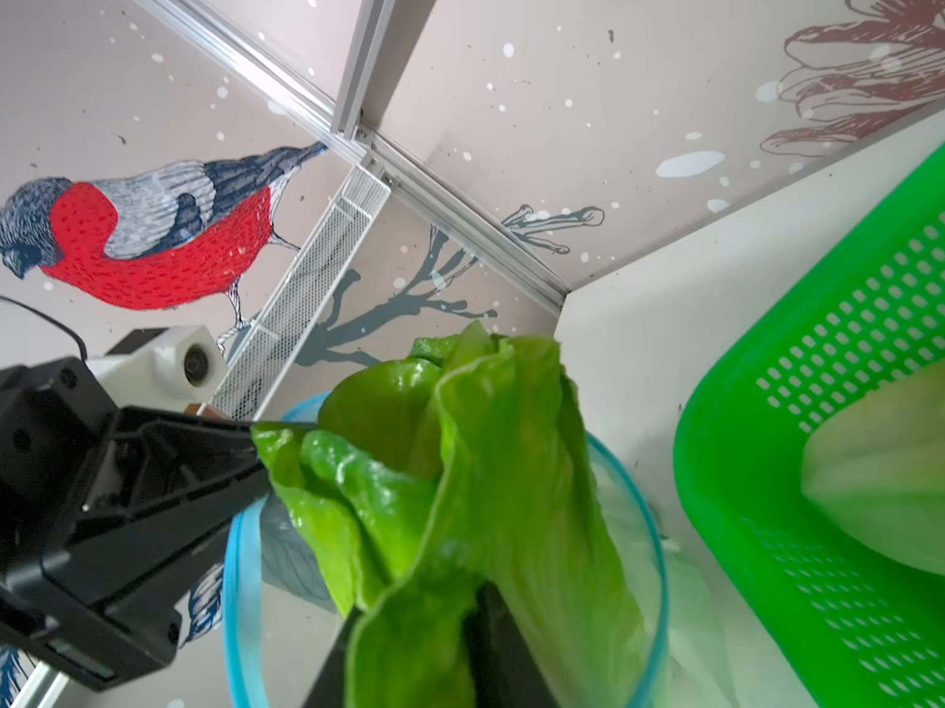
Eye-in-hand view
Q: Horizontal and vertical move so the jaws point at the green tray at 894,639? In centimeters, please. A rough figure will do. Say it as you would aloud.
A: Right by nineteen centimetres, down by eight centimetres
